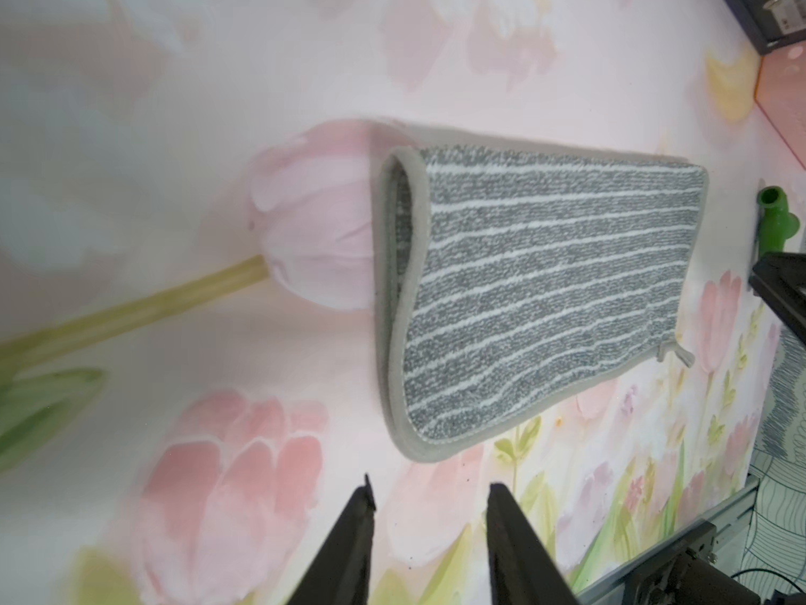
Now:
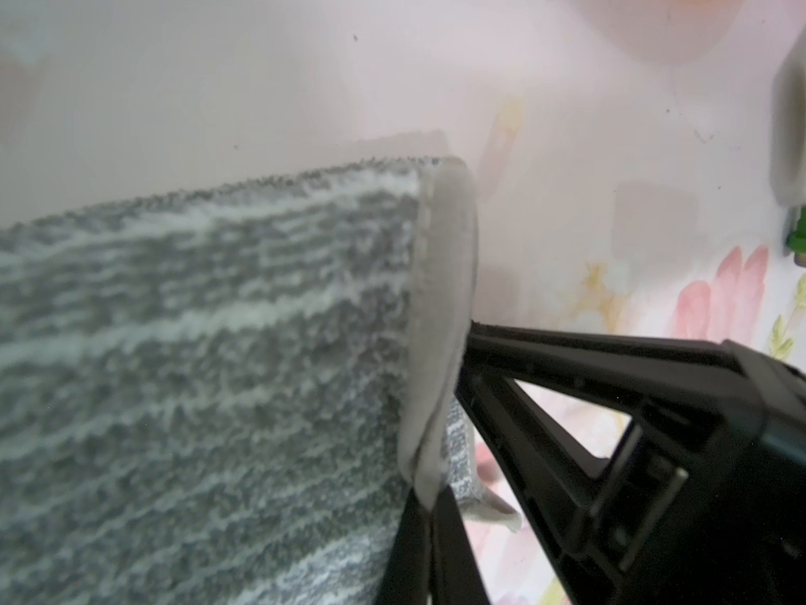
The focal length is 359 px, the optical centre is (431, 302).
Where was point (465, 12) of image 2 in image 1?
[661, 89]
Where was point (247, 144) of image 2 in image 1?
[596, 109]
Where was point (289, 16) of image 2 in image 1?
[618, 66]
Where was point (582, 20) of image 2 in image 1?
[692, 111]
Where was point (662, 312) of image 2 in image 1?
[697, 291]
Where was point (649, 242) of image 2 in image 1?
[697, 241]
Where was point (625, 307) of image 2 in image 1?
[684, 276]
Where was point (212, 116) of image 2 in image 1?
[591, 93]
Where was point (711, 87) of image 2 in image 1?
[728, 168]
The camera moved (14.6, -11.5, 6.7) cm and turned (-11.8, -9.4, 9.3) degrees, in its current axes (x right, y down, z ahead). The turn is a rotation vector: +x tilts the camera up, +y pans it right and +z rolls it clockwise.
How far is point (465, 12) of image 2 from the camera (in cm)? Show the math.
In image 1: (661, 89)
Lens distortion: small, but non-square pixels can throw off triangulation
Depth ~ 10.7 cm
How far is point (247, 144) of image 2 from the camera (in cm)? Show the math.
In image 1: (596, 109)
Lens distortion: small, but non-square pixels can throw off triangulation
Depth ~ 9.1 cm
